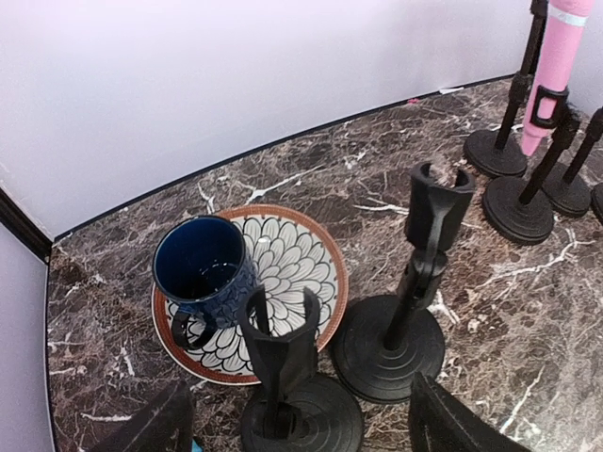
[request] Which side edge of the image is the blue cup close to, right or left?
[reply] Left
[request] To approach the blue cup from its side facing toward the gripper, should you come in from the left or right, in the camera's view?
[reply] Right
